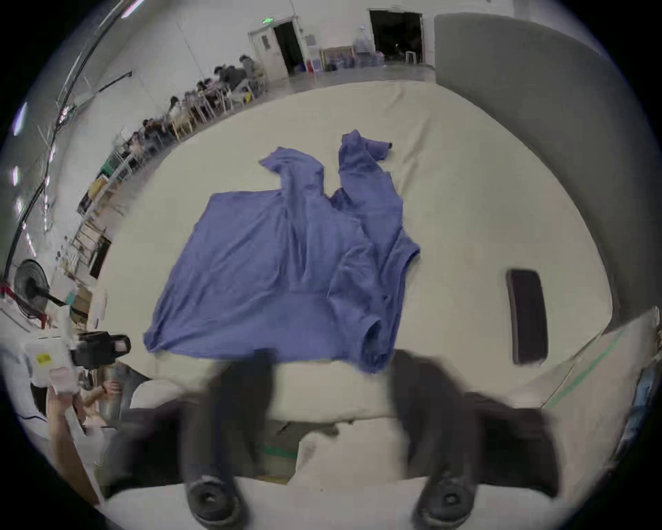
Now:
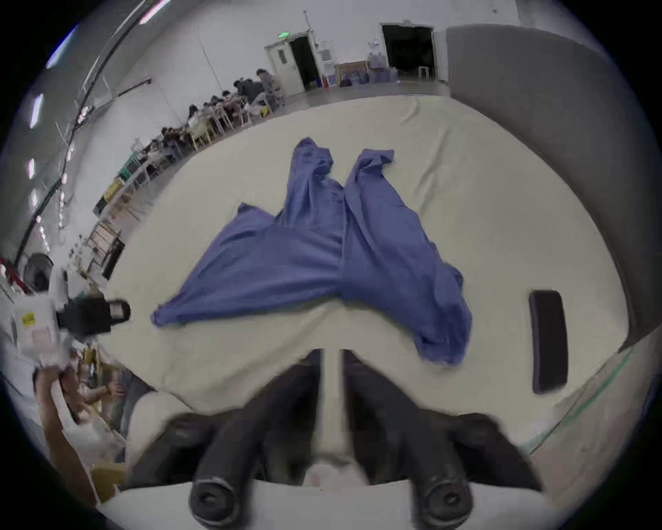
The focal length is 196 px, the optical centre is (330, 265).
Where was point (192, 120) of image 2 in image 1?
[173, 111]
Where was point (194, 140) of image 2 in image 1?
[176, 130]
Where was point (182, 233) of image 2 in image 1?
[169, 224]
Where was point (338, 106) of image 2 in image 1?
[321, 93]
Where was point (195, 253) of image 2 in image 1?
[184, 243]
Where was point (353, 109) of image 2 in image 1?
[337, 95]
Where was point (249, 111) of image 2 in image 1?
[231, 98]
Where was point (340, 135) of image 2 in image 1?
[324, 122]
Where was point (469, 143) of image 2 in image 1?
[452, 129]
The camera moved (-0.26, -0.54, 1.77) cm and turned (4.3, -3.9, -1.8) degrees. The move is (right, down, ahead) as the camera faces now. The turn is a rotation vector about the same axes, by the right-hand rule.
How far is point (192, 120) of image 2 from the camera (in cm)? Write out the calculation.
Match in image 1: (173, 111)
Lens distortion: too large to triangulate
Depth ~ 316.8 cm
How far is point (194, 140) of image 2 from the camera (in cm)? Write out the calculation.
Match in image 1: (176, 130)
Lens distortion: too large to triangulate
Depth ~ 373.4 cm
